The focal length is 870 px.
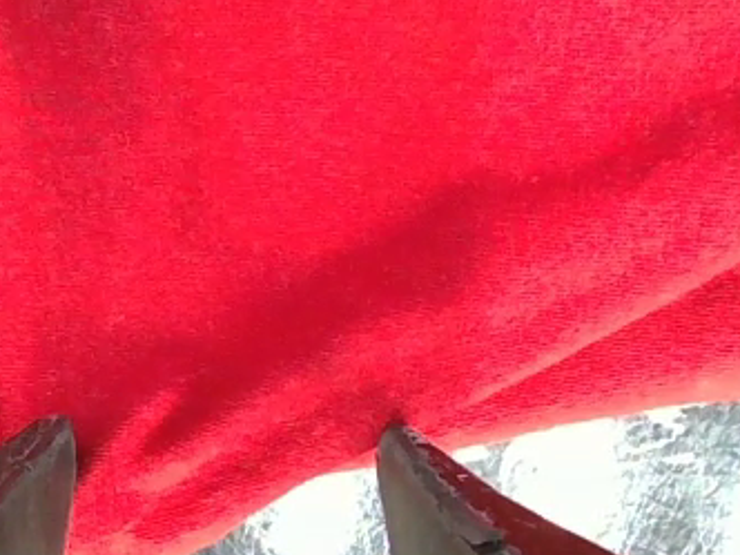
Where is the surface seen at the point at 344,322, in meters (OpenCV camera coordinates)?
(-0.005, 0.008, 0.147)

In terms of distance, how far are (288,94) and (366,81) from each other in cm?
1.2

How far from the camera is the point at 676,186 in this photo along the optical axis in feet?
0.465

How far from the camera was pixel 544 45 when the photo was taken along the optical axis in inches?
5.22

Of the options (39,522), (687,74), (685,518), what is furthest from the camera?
(685,518)

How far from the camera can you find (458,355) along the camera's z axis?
0.148 meters

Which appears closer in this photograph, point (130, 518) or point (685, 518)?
point (130, 518)

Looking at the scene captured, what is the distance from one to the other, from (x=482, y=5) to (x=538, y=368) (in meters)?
0.061

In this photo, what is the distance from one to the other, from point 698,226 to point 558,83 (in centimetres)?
3.2

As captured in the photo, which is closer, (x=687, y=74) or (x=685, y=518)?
(x=687, y=74)

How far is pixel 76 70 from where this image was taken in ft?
0.405

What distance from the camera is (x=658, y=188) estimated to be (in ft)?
0.465

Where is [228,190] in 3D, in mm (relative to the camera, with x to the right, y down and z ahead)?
(-22, -14, 136)

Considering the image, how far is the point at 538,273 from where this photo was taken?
0.471 ft

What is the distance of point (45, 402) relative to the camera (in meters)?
0.148

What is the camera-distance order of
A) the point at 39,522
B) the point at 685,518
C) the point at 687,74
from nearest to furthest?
the point at 39,522 → the point at 687,74 → the point at 685,518

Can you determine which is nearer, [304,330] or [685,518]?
[304,330]

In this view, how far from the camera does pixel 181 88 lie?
0.417 feet

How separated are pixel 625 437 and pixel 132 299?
10.6cm

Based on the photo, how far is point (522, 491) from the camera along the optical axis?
19.0 centimetres

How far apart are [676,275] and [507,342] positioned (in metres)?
0.028

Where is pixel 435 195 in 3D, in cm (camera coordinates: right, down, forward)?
(1.0, -1.3, 14.2)
